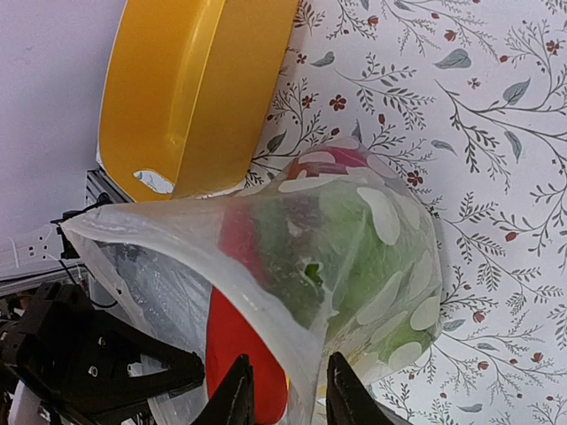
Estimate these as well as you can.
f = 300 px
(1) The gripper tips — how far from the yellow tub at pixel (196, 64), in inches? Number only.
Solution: 16.3
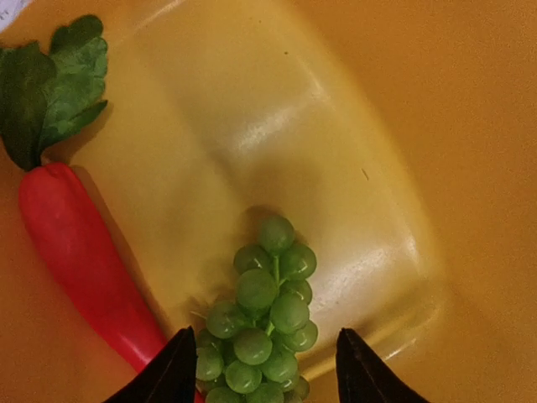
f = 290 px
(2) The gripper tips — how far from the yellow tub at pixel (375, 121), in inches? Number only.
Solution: 4.5
